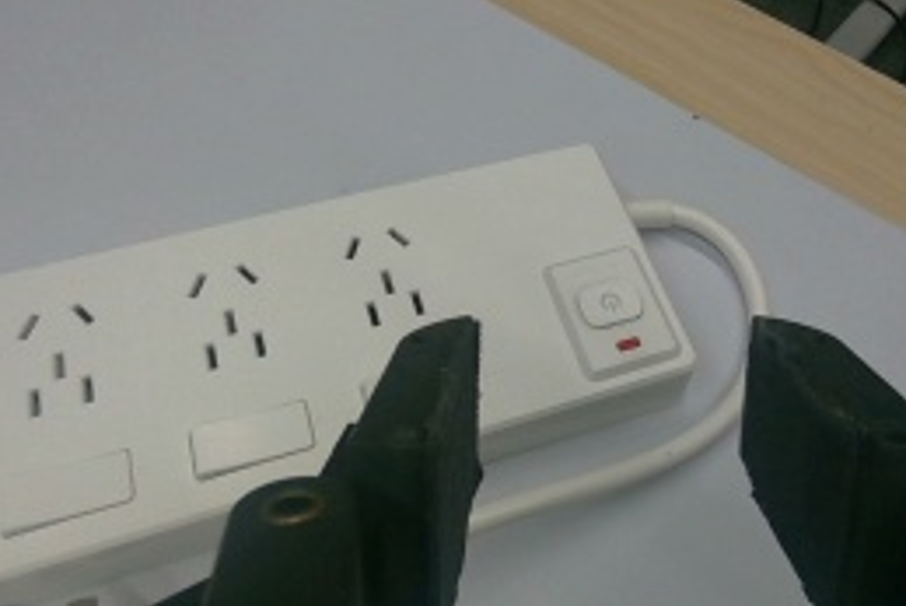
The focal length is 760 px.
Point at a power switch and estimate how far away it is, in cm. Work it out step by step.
Pixel: (603, 295)
Opposite edges: (567, 331), (653, 294)
Apparent size = √((653 − 567)² + (331 − 294)²) = 94 px
Real size ≈ 2.8 cm
Distance = focal length × real size / apparent size = 760 × 2.8 / 94 = 22.6 cm
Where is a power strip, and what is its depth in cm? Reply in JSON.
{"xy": [96, 390], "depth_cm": 19.6}
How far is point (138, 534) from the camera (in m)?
0.180
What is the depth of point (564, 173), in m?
0.244
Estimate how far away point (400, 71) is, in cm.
29.4
